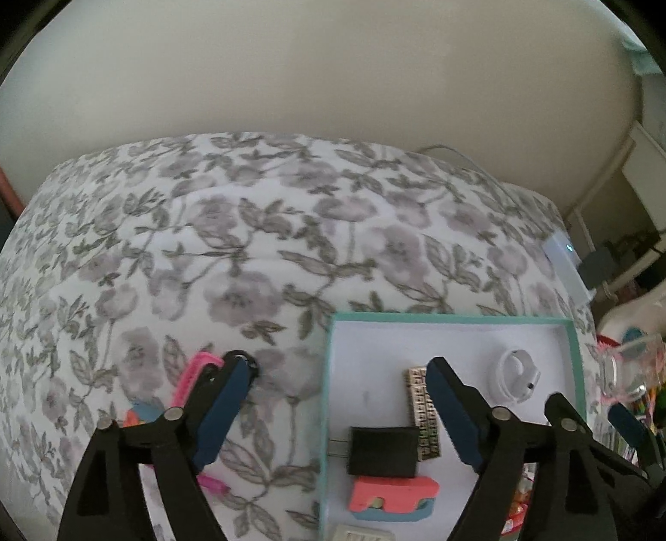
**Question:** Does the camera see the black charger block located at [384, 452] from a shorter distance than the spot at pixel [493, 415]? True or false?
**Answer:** false

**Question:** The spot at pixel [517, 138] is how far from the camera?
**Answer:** 13.1 inches

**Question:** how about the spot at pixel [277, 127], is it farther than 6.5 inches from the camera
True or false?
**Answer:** true

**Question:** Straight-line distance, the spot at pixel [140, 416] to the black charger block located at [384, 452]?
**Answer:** 8.0 inches

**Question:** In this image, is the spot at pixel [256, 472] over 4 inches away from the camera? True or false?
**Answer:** true

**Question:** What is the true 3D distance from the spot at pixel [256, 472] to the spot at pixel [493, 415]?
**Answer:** 7.4 inches

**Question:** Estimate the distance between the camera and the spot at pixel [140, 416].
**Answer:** 6.1 inches

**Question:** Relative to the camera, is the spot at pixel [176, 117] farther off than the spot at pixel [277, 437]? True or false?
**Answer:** true

